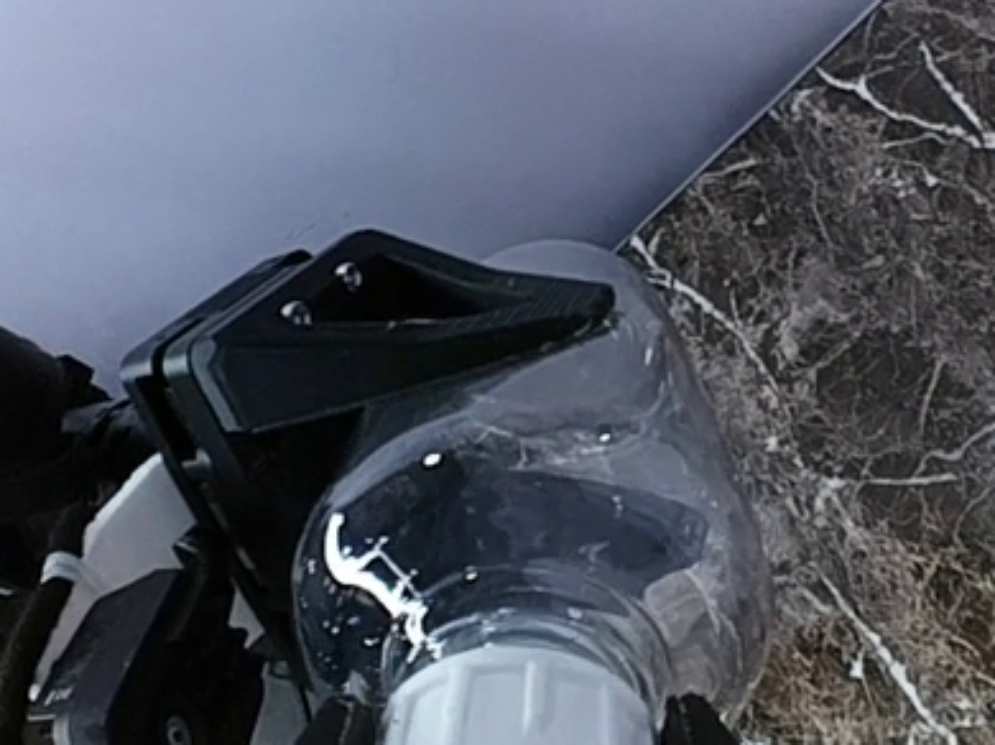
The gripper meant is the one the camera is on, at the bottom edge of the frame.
The in-plane displacement between the gripper axis and the bottle amounts to 1 millimetre right and 12 millimetres up.
The gap between the jaw tips and the white cap at x=534, y=730 is about 21 millimetres.
Relative to the camera, the bottle sits at a depth of 104 millimetres.
